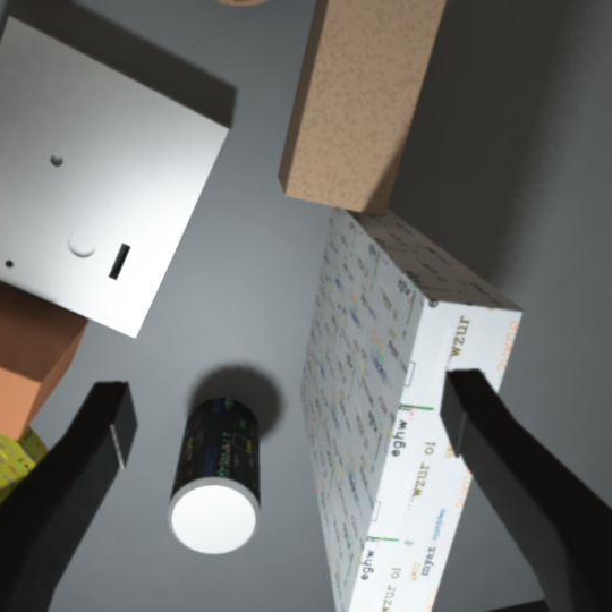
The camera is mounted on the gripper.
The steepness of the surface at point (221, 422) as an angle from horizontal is 90°.
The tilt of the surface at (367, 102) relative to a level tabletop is 0°.
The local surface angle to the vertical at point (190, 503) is 90°.
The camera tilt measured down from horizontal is 70°.
